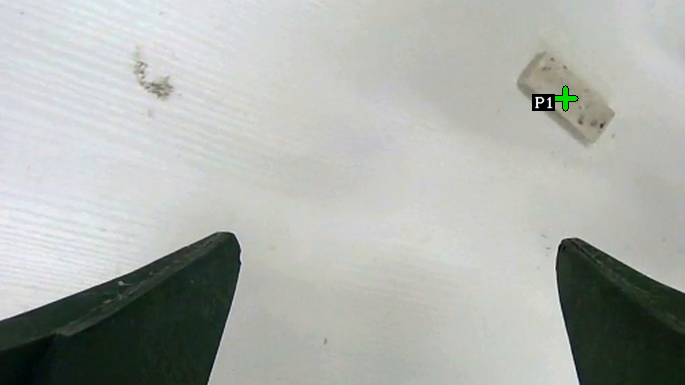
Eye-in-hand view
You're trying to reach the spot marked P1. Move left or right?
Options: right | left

right

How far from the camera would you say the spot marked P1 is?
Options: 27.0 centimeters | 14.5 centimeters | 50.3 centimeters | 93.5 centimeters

27.0 centimeters

